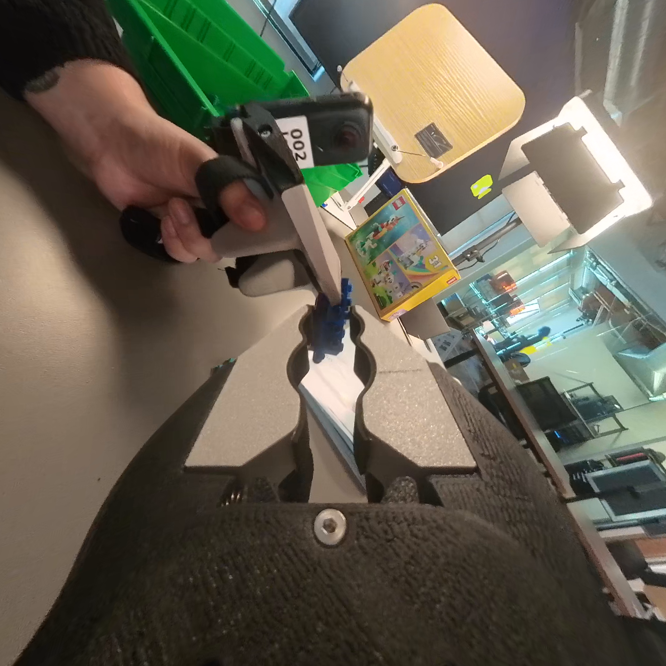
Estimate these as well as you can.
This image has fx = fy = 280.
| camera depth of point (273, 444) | 2.7in |
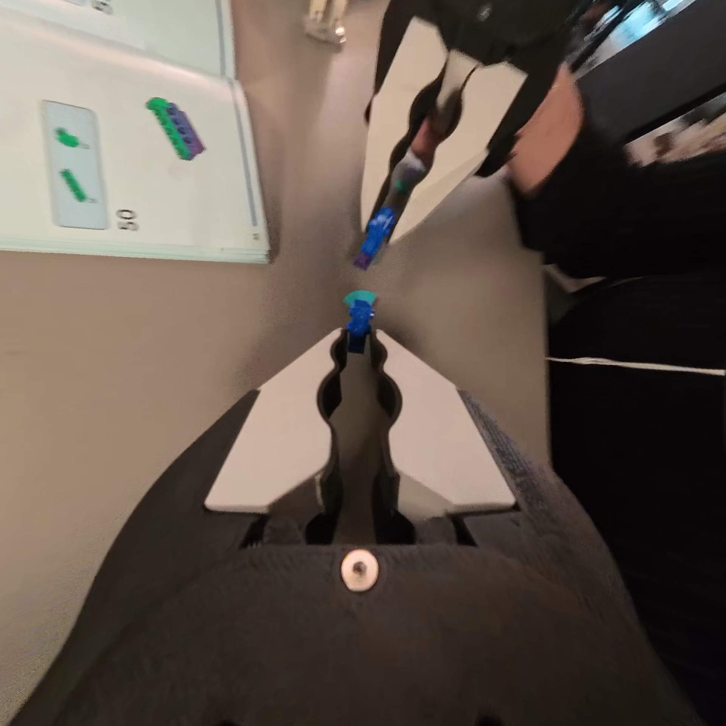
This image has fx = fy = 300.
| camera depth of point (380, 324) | 7.5in |
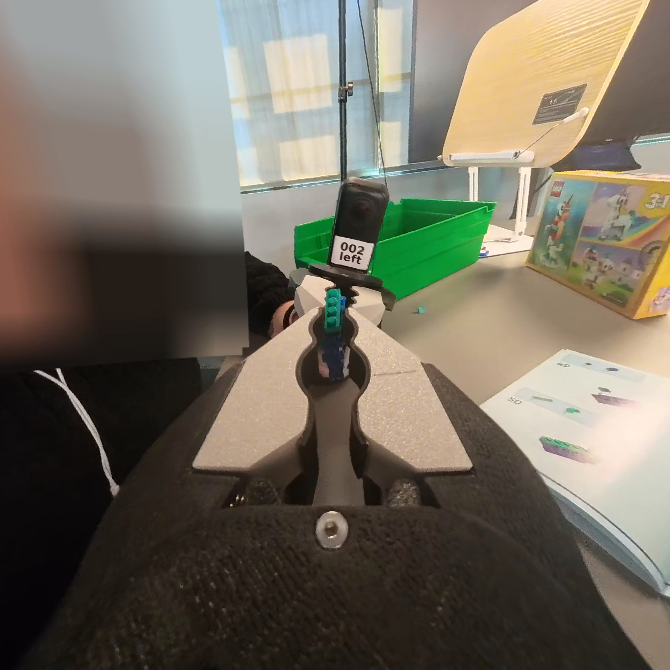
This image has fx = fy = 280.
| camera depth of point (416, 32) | 44.3in |
